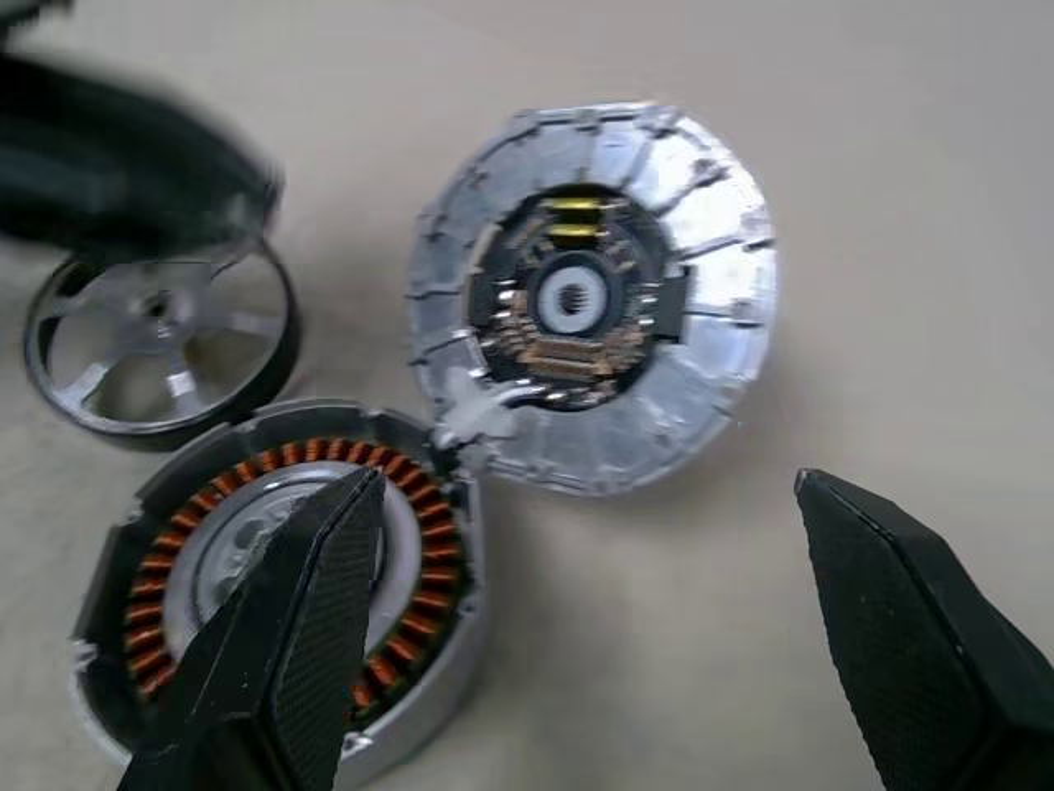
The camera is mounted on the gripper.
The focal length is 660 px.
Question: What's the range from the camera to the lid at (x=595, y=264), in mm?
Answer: 133 millimeters.

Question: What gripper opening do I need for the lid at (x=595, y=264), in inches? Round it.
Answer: 3 inches.

